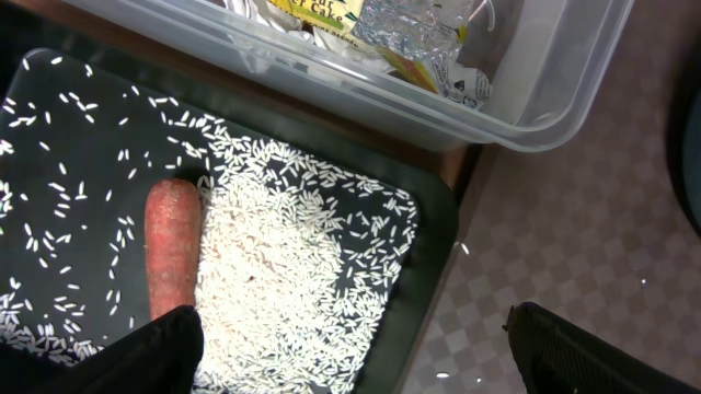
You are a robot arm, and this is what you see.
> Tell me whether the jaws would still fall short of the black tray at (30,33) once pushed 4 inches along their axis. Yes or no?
yes
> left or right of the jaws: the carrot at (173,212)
Confirmed: left.
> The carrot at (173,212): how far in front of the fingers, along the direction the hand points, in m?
Estimated 0.088 metres.
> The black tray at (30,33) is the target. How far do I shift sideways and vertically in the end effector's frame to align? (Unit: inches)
It's 7.1 inches left and 2.7 inches up.
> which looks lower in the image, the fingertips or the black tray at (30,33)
In the image, the fingertips appear lower than the black tray at (30,33).
